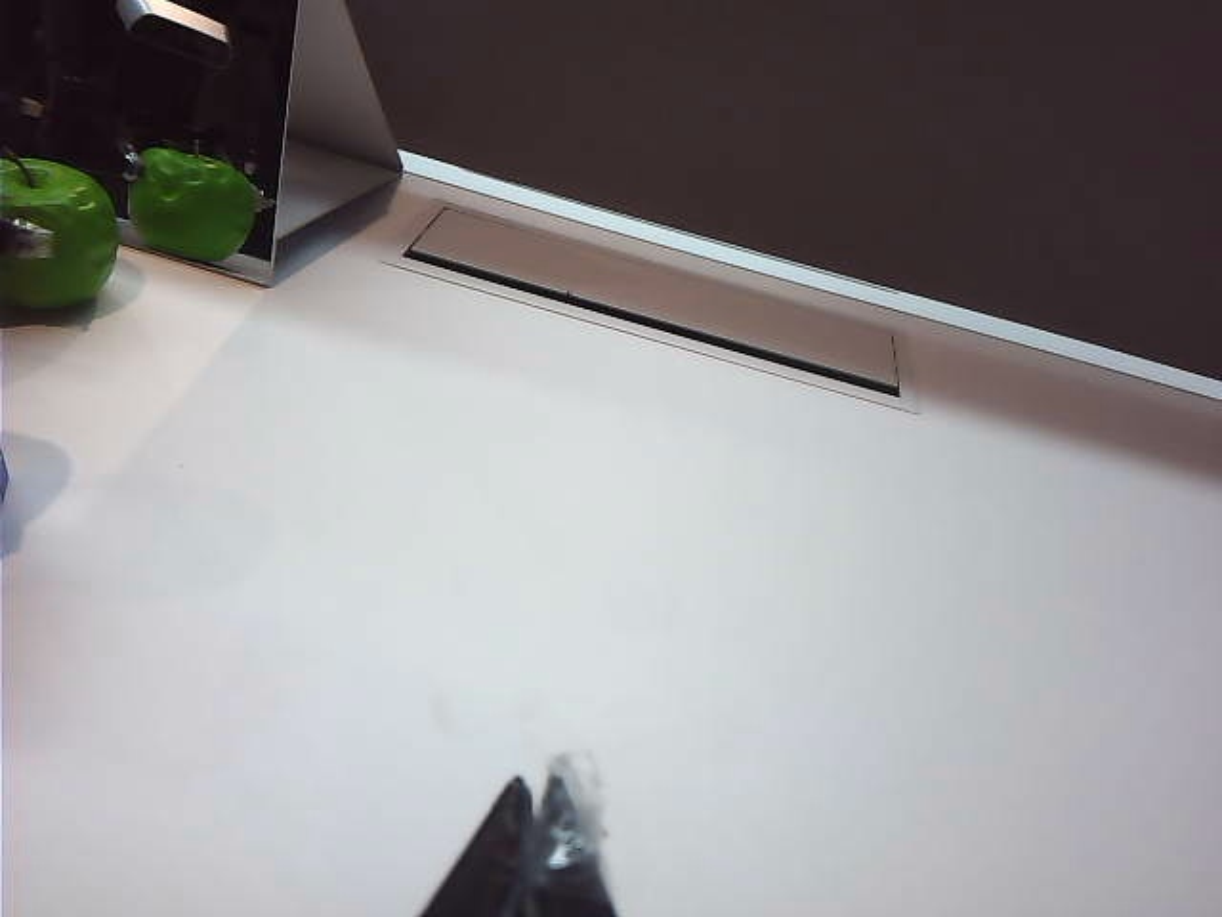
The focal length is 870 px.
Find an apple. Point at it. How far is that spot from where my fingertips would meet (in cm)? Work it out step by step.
Where the fingertips would meet: at (541, 793), depth ~ 9.6 cm
Apple: at (44, 191), depth ~ 45.6 cm
Forward = object depth - fingertip depth = 45.6 - 9.6 = 36.0 cm
Right of the fingertips ~ -29.4 cm
Down from the fingertips ~ -17.5 cm
Distance = sqrt(forward**2 + right**2 + down**2) = sqrt(36.0**2 + (-29.4)**2 + (-17.5)**2) = 49.7 cm
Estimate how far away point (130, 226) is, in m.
0.55
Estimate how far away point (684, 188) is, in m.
0.70
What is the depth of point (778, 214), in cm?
70.0
